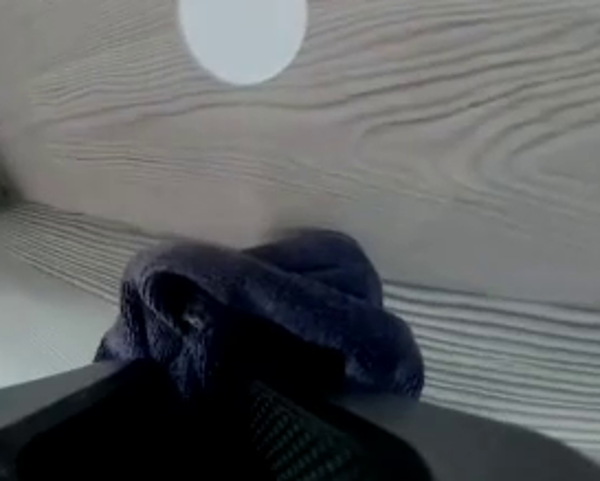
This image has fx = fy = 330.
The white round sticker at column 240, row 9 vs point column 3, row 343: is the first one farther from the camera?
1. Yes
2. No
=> 2. No
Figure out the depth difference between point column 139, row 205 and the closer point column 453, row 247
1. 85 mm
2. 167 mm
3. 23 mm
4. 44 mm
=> 4. 44 mm
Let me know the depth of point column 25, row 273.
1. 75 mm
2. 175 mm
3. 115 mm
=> 2. 175 mm
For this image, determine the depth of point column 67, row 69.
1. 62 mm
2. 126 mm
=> 2. 126 mm
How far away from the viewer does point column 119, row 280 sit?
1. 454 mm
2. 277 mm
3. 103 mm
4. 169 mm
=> 4. 169 mm
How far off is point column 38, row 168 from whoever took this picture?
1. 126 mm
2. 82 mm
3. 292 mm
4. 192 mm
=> 4. 192 mm
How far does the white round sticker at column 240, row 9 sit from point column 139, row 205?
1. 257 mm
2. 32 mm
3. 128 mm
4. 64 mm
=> 3. 128 mm
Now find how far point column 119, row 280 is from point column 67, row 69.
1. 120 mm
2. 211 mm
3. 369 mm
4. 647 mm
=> 1. 120 mm
